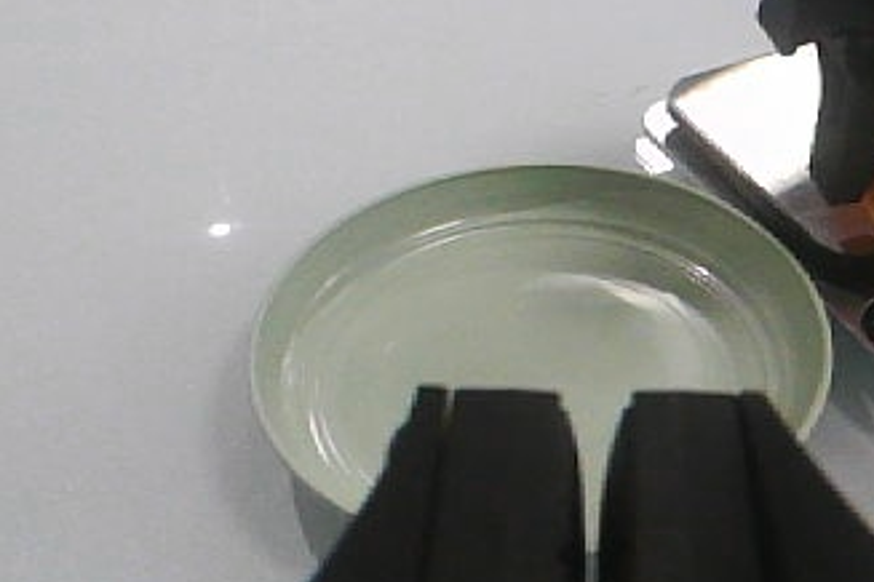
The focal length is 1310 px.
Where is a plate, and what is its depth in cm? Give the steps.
Pixel: (597, 286)
Edge pixels: (264, 315), (826, 383)
Apparent size = √((826 − 264)² + (383 − 315)²) = 566 px
True size ≈ 19.7 cm
Depth = focal length × true size ÷ apparent size = 1310 × 19.7 ÷ 566 = 45.6 cm
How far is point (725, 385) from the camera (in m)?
0.461
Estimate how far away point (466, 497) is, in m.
0.095
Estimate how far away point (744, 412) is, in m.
0.108
